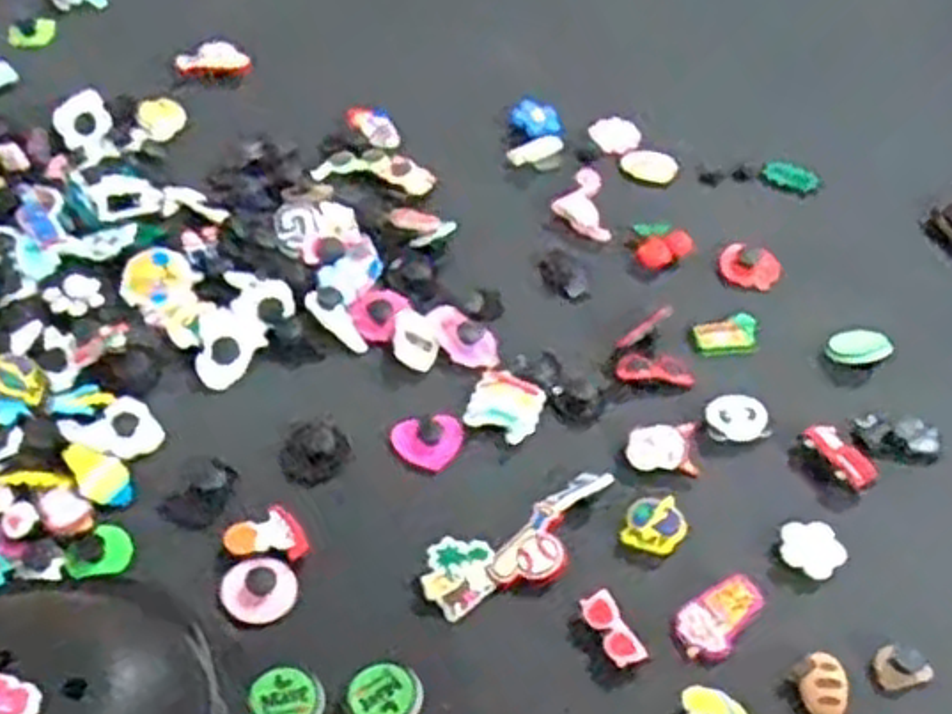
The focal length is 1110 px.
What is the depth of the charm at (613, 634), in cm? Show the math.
Opposite edges: (589, 595), (635, 666)
Physical span ≈ 3.0 cm
Apparent span = sqrt((635 - 589)^2 + (666 - 595)^2) = 85 px
Distance = focal length * physical span / apparent span = 1110 * 3.0 / 85 = 39.2 cm
